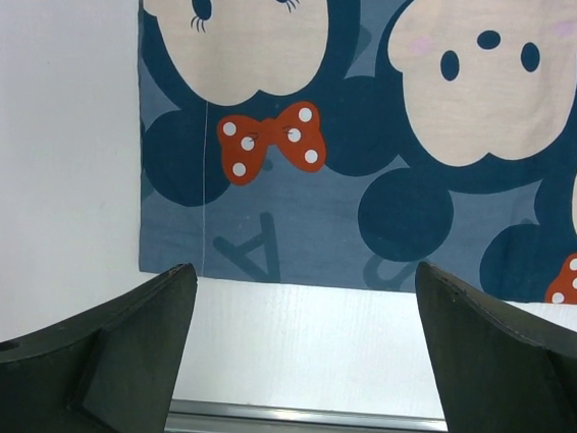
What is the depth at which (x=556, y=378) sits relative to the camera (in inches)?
2.47

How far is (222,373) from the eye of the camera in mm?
330

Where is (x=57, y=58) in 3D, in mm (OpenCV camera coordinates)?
(-166, -113, 291)

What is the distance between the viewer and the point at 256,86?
287mm

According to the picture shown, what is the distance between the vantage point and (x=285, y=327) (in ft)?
1.05

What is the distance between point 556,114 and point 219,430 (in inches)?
14.44

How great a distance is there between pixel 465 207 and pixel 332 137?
11.4 centimetres

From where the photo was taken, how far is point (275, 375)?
329mm

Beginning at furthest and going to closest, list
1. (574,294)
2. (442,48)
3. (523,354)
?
1. (574,294)
2. (442,48)
3. (523,354)

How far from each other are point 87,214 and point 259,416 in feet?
0.71

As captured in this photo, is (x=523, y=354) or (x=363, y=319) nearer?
(x=523, y=354)

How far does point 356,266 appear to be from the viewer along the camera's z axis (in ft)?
1.01

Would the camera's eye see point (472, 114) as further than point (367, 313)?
No

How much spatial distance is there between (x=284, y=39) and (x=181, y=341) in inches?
8.81

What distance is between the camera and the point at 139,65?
288 millimetres

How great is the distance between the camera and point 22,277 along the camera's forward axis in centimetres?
32.0

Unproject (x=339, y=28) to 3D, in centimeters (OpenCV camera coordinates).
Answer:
(3.6, -13.1, 27.7)
